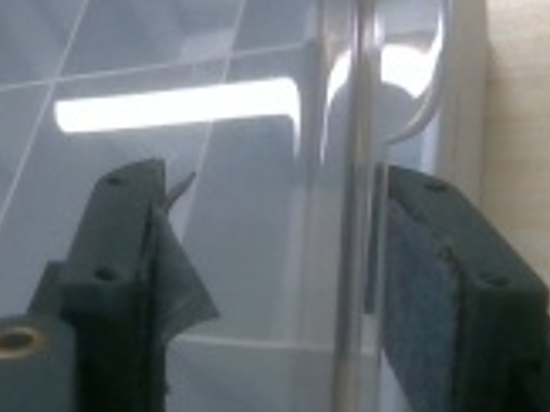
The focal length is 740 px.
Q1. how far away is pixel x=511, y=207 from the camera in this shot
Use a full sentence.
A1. Measured from the camera, pixel x=511, y=207 is 222 millimetres away.

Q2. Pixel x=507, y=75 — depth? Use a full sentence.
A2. Pixel x=507, y=75 sits 246 millimetres from the camera.

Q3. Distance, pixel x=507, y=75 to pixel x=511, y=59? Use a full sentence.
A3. The estimated distance from pixel x=511, y=59 to pixel x=507, y=75 is 7 millimetres.

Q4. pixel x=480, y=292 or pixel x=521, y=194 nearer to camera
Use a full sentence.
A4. In the comparison between pixel x=480, y=292 and pixel x=521, y=194, the closer to the camera is pixel x=480, y=292.

